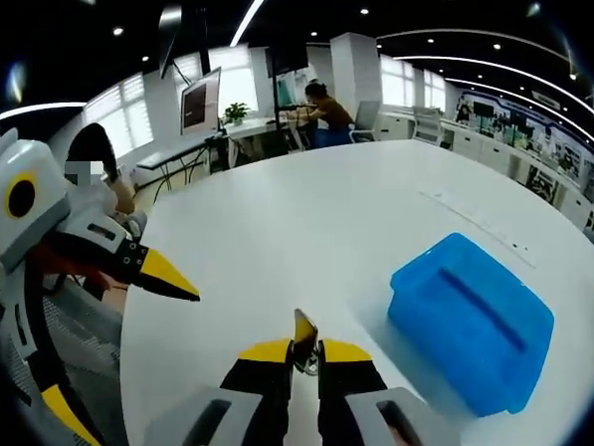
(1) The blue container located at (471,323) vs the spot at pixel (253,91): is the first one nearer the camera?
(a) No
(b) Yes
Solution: b
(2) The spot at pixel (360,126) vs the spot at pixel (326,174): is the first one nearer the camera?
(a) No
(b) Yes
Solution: a
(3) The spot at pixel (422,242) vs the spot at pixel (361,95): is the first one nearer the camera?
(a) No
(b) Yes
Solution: b
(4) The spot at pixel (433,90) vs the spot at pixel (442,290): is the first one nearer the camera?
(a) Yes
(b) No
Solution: b
